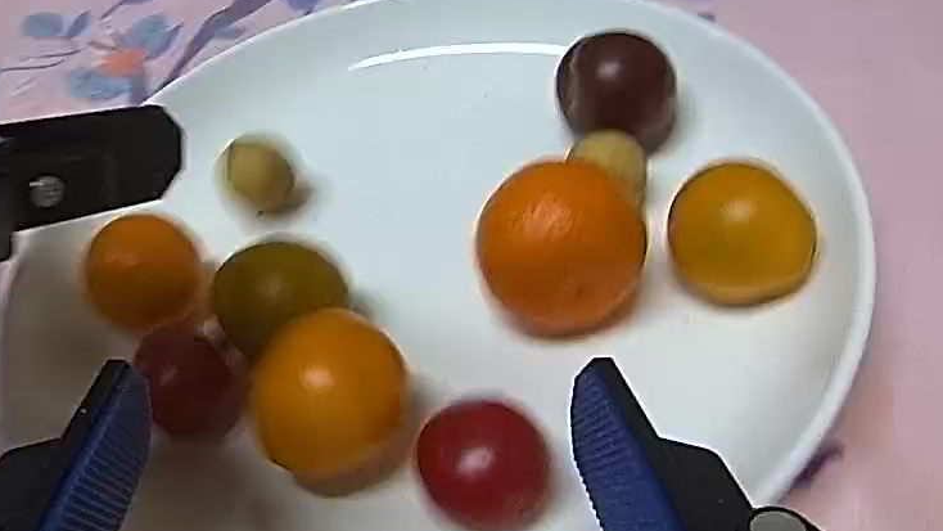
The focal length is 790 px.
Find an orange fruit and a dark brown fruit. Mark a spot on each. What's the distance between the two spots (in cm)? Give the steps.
Orange fruit: pixel (562, 244), depth ≈ 18.7 cm
Dark brown fruit: pixel (612, 76), depth ≈ 23.8 cm
Gap across the image ≈ 5.6 cm
Depth gap = 23.8 − 18.7 = 5.1 cm
Distance = √(gap across the image² + depth gap²) = √(5.6² + 5.1²) = 7.6 cm
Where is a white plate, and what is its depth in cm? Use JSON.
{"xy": [405, 104], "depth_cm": 29.8}
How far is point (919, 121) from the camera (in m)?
0.233
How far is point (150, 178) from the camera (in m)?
0.150
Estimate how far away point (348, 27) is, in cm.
31.9
